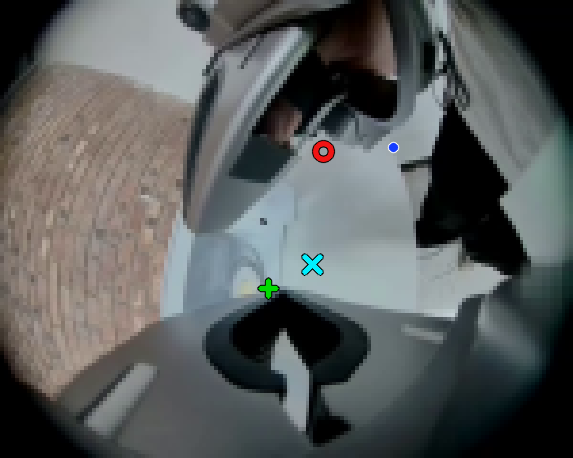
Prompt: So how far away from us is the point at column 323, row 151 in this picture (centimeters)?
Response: Roughly 34.5 centimeters

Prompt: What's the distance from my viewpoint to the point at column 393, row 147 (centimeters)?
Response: Roughly 21.9 centimeters

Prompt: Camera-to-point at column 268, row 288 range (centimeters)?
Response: Roughly 28.7 centimeters

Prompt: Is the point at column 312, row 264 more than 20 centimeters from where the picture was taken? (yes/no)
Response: Yes

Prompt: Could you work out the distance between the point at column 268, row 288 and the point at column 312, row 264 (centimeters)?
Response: Roughly 11.4 centimeters

